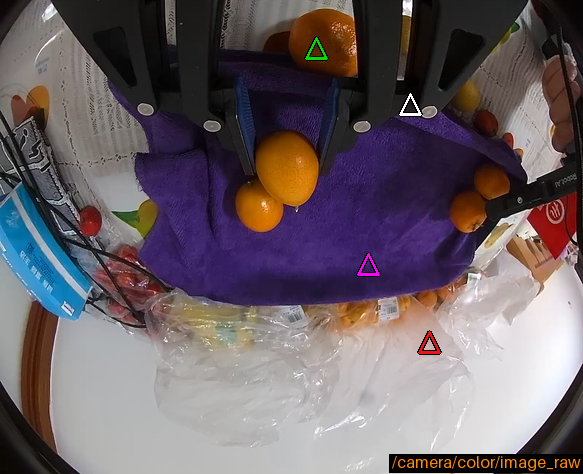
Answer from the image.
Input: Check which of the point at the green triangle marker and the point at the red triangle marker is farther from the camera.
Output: the point at the red triangle marker
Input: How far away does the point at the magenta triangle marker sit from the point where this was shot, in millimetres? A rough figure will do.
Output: approximately 251 mm
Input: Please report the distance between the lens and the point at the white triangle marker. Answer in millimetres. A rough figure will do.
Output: approximately 64 mm
